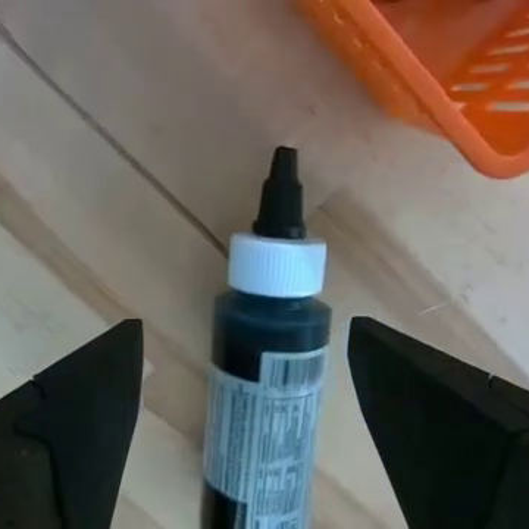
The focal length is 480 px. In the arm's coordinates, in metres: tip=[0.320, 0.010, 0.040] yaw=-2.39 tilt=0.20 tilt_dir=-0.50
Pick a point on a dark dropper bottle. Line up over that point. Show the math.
Dark dropper bottle: at (271, 316)
Spot straight below the gripper: (255, 322)
Gap right in the image: about 0.004 m
Gap up in the image: about 0.002 m
Image right, in the arm's axes = (cos(yaw), sin(yaw)) = (cos(-2.39), sin(-2.39)) = (-0.731, -0.683)
Image up, in the arm's axes = (-sin(yaw), cos(yaw)) = (0.683, -0.731)
Move = gap right * image right + gap up * image up = 0.004 * (-0.731, -0.683) + 0.002 * (0.683, -0.731) = (-0.002, -0.004) m
Goal = tip + move = (0.320, 0.010) + (-0.002, -0.004) = (0.318, 0.006) m
Length of the move = sqrt((-0.002)^2 + (-0.004)^2) = 0.004 m
Lined up already (within 0.02 m)? 0.004 < 0.02, so yes
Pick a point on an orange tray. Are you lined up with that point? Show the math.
Orange tray: at (497, 72)
Spot straight below the gripper: (255, 322)
Gap right in the image: about 0.062 m
Gap up in the image: about 0.065 m
Image right, in the arm's axes = (cos(yaw), sin(yaw)) = (cos(-2.39), sin(-2.39)) = (-0.731, -0.683)
Image up, in the arm's axes = (-sin(yaw), cos(yaw)) = (0.683, -0.731)
Move = gap right * image right + gap up * image up = 0.062 * (-0.731, -0.683) + 0.065 * (0.683, -0.731) = (-0.001, -0.090) m
Goal = tip + move = (0.320, 0.010) + (-0.001, -0.090) = (0.319, -0.080) m
Length of the move = sqrt((-0.001)^2 + (-0.090)^2) = 0.090 m
Lined up (within 0.02 m)? 0.090 >= 0.02, so no
